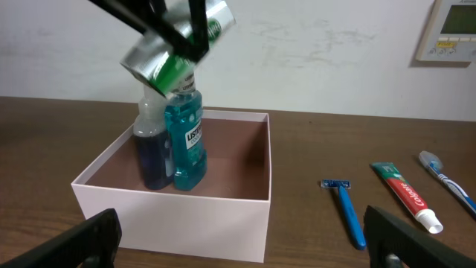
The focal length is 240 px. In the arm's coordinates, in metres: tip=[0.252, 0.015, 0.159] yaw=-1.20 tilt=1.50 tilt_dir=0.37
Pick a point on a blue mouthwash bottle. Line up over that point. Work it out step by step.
Blue mouthwash bottle: pixel (184, 111)
Where the gripper would land: below the picture
Error right in the picture ≈ -0.064 m
Error up in the picture ≈ 0.211 m
Picture right, in the arm's axes = (cos(yaw), sin(yaw)) = (cos(-1.20), sin(-1.20)) = (0.362, -0.932)
Picture up, in the arm's axes = (-sin(yaw), cos(yaw)) = (0.932, 0.362)
Move = error right × picture right + error up × picture up = -0.064 × (0.362, -0.932) + 0.211 × (0.932, 0.362) = (0.173, 0.136) m
Goal = tip + move = (0.252, 0.015) + (0.173, 0.136) = (0.425, 0.151) m
Length of the move = √(0.173² + 0.136²) = 0.220 m
Lined up before the move (within 0.02 m)? 0.220 ≥ 0.02, so no
